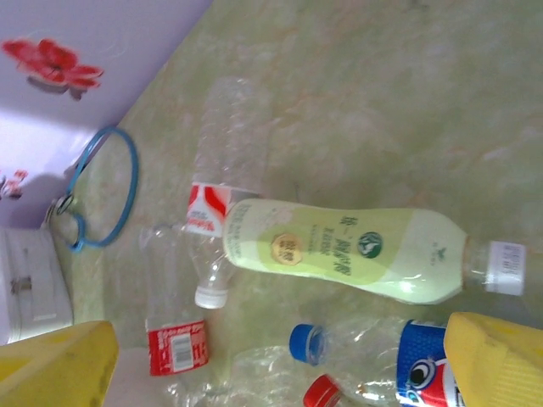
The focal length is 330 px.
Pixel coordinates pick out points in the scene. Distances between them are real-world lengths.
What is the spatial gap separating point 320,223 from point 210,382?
0.25 metres

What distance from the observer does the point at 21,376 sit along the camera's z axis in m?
0.06

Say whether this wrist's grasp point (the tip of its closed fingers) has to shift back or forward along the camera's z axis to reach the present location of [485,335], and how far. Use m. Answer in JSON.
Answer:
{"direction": "back", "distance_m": 0.017}

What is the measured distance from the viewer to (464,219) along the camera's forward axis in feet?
0.78

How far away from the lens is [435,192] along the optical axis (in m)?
0.25

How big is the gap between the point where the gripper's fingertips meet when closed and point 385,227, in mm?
143

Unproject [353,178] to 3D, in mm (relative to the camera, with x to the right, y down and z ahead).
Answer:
(70, -23, 292)

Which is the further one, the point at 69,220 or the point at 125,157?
the point at 69,220

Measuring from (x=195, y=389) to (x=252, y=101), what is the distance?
33.5cm

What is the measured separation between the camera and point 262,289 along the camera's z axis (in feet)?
1.12

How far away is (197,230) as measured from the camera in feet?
1.04

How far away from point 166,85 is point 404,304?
42.5 cm

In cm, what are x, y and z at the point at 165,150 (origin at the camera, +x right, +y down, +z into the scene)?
(-15.5, -7.6, 46.9)

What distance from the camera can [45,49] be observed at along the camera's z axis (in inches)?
17.01

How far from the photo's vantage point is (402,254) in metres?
0.20

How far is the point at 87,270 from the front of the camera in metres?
0.57

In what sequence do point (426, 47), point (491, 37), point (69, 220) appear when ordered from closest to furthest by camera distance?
point (491, 37), point (426, 47), point (69, 220)

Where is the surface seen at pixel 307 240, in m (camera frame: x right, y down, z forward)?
(0.025, 0.027, 0.246)

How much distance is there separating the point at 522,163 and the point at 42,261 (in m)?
0.73

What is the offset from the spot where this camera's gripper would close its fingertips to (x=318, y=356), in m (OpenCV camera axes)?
(0.034, 0.087, 0.173)

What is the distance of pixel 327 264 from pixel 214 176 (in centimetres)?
14.1

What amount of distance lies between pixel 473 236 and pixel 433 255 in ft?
0.20

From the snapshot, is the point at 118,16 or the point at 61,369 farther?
the point at 118,16

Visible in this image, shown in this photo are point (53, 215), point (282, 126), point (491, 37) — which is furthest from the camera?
point (53, 215)

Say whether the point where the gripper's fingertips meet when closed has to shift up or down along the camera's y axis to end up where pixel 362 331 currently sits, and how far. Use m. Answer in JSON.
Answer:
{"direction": "down", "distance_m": 0.065}

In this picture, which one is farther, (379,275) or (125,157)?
(125,157)

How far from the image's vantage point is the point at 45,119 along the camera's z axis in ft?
1.72
